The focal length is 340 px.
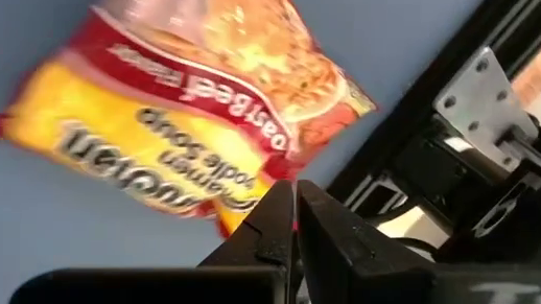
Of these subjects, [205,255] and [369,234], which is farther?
[205,255]

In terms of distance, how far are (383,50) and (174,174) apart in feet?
0.480

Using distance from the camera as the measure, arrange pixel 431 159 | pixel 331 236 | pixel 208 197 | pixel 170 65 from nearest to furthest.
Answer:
1. pixel 331 236
2. pixel 170 65
3. pixel 208 197
4. pixel 431 159

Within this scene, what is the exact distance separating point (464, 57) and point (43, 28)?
23.1 cm

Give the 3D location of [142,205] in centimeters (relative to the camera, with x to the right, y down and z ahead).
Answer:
(-7.8, 3.2, 20.7)

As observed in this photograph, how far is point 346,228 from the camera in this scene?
0.239 feet

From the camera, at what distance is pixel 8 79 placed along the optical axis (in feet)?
0.463

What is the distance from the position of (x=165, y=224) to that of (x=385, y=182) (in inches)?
6.07

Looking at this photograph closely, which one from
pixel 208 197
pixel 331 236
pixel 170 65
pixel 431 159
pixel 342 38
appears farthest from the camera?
pixel 431 159

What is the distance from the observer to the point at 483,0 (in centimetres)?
21.0

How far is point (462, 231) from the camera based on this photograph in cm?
21.3

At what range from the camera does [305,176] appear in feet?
0.791

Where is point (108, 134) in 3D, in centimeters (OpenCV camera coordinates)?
(-5.9, -0.6, 12.1)

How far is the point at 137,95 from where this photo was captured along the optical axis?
117 millimetres

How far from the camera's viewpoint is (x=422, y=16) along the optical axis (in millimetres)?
201

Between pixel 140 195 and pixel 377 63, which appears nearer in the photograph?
pixel 140 195

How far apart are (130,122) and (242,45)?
2.01 inches

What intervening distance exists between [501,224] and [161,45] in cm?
19.2

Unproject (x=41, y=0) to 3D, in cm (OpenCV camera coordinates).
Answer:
(-9.0, -5.9, 12.9)

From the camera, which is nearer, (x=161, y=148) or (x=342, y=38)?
(x=161, y=148)

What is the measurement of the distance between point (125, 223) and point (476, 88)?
242mm

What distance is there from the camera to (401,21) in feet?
0.647

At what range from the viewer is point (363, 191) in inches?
9.62
